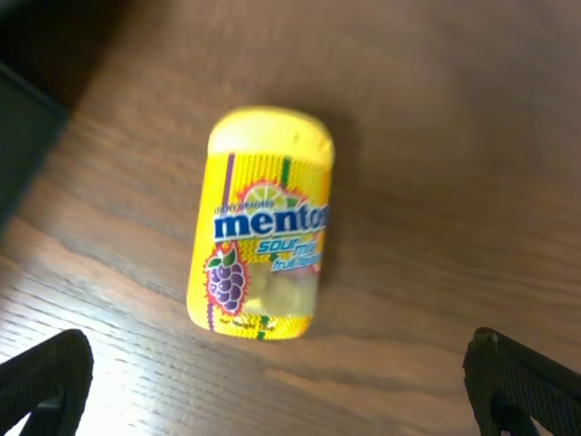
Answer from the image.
- the yellow canister near (253, 286) longest dimension (mm): 93
- the yellow canister near (253, 286) aperture needed (mm): 54
